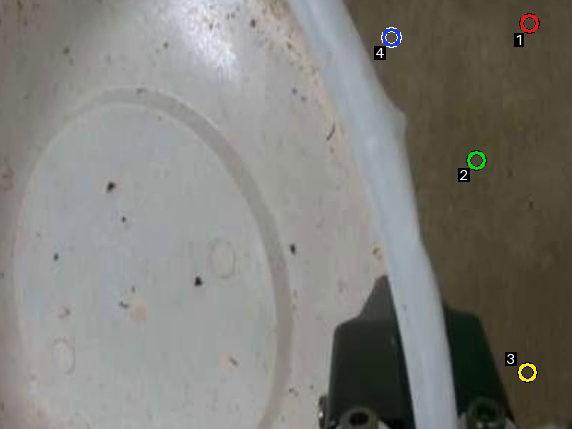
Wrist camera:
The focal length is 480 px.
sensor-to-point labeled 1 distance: 66 cm
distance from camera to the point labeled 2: 72 cm
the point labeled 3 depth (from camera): 71 cm
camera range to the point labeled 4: 77 cm
